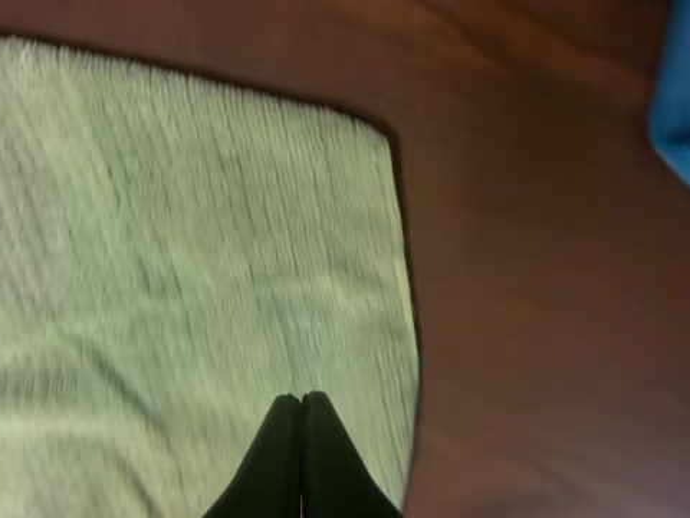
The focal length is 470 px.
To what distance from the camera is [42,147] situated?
7.86 inches

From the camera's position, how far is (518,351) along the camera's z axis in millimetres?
237

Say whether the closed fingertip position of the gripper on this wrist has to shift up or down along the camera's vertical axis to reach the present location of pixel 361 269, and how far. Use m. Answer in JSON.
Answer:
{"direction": "up", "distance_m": 0.029}

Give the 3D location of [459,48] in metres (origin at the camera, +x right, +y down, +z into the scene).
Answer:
(0.049, -0.091, 0.206)

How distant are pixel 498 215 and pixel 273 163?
10.5 cm

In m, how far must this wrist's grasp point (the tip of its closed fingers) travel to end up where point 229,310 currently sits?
0.13

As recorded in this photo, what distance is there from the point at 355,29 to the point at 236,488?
193 millimetres

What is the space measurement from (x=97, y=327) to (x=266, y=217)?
101 millimetres

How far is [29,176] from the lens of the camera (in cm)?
20.2

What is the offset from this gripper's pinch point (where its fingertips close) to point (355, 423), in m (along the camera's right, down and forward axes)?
(0.016, 0.049, 0.145)

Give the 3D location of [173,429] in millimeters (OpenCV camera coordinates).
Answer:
(-89, 88, 233)

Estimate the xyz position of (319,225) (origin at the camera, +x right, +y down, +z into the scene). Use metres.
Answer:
(-0.012, -0.016, 0.217)

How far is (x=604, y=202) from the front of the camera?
0.22m

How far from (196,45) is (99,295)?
0.13 metres

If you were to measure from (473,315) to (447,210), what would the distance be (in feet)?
0.17

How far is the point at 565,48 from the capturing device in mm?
208

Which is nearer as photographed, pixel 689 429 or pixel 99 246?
pixel 99 246

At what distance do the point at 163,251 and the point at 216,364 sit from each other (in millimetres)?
62

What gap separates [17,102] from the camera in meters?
0.20

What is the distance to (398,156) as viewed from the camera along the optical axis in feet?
0.70

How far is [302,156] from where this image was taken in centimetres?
20.9

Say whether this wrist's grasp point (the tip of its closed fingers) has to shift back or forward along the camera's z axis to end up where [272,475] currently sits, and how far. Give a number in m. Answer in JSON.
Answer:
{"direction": "back", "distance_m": 0.033}

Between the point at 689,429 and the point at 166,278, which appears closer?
the point at 166,278

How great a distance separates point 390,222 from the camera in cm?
21.6

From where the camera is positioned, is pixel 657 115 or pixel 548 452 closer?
pixel 657 115
